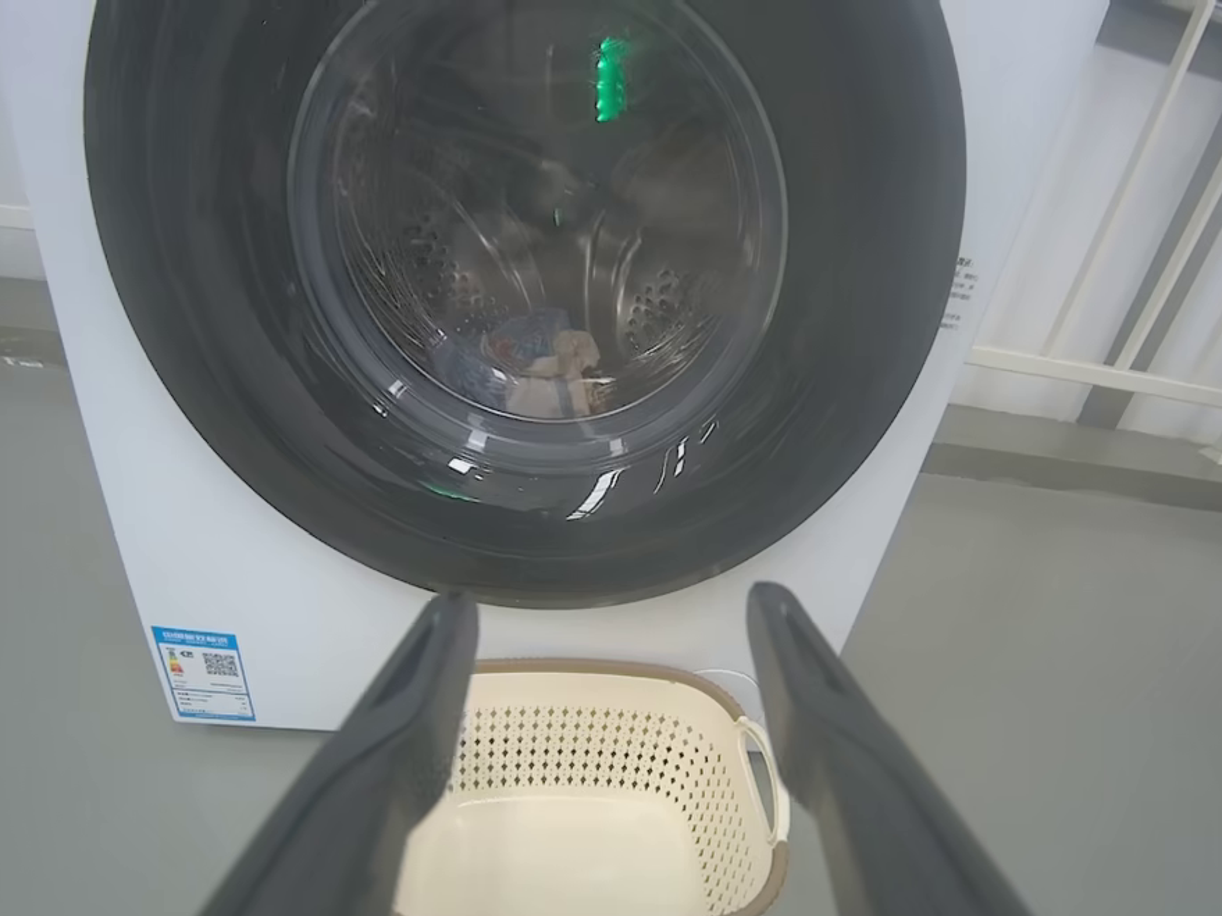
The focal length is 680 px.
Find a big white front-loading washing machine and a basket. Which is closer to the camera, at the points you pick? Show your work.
Big white front-loading washing machine: at (652, 331), depth: about 46.7 cm
Basket: at (597, 849), depth: about 56.2 cm
Comparison: 46.7 < 56.2
Closer: big white front-loading washing machine
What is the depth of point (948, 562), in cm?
105.5
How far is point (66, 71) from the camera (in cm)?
32.2
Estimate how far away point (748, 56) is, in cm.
34.6
